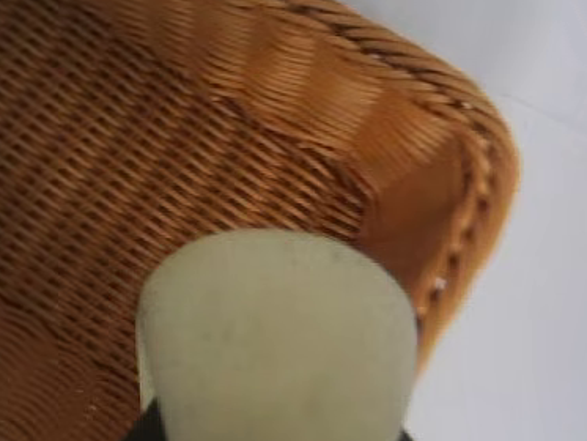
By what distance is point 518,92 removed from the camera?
1.108 ft

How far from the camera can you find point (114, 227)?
1.034 feet

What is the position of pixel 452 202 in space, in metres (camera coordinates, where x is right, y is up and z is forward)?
(0.051, 0.006, 0.262)

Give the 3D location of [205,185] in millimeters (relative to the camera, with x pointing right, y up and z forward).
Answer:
(-35, 14, 321)

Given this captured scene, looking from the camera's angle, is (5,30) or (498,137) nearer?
(498,137)

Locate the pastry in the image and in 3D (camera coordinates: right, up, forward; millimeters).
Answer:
(277,388), at (-2, -17, 81)

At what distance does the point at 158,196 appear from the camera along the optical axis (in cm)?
31.9

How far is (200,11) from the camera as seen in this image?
0.280 m

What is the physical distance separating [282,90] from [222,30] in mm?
32

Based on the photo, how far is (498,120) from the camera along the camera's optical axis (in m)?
0.254

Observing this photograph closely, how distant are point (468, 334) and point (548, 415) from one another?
0.144 ft

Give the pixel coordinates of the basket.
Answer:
[71, 164]

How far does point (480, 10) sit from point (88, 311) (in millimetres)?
201

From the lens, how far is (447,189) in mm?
268

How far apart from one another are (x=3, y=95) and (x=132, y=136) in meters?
0.053

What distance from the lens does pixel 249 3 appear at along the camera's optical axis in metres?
0.260

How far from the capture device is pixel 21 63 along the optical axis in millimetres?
322

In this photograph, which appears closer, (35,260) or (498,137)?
(498,137)
